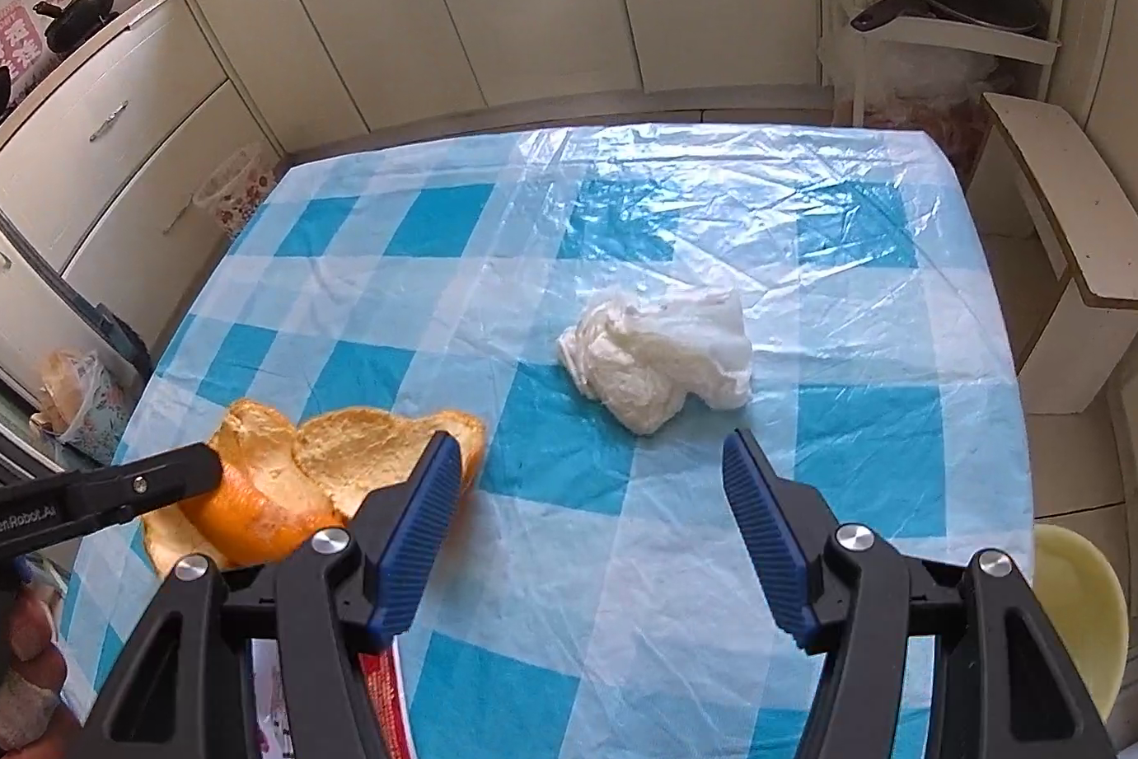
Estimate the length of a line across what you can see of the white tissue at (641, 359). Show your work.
Physical span ≈ 6.6 cm
Edge pixels: (571, 376), (745, 334)
Span in pixels = √((745 - 571)² + (376 - 334)²) = 179 px
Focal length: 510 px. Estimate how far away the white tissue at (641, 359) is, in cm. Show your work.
Distance = focal length · physical span / span in pixels = 510 · 6.6 / 179 = 18.8 cm
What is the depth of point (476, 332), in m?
0.220
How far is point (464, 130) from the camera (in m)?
1.158
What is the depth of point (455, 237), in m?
0.264
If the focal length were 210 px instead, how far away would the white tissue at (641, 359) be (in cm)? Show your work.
Distance = focal length · physical span / span in pixels = 210 · 6.6 / 179 = 7.7 cm
